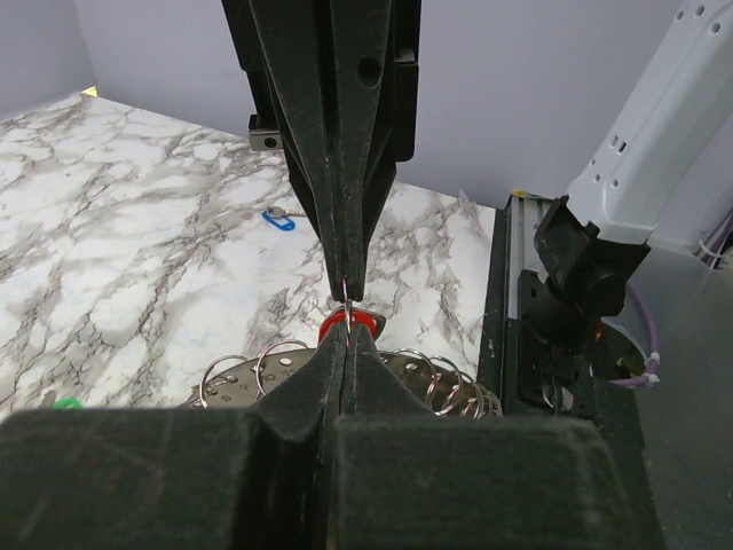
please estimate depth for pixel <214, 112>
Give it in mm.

757mm

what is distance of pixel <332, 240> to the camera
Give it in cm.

16.4cm

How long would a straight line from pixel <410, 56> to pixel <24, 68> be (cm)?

74.2cm

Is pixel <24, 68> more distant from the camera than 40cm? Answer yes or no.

yes

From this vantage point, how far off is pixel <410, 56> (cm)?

18.5cm

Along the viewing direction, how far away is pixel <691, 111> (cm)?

29.9cm

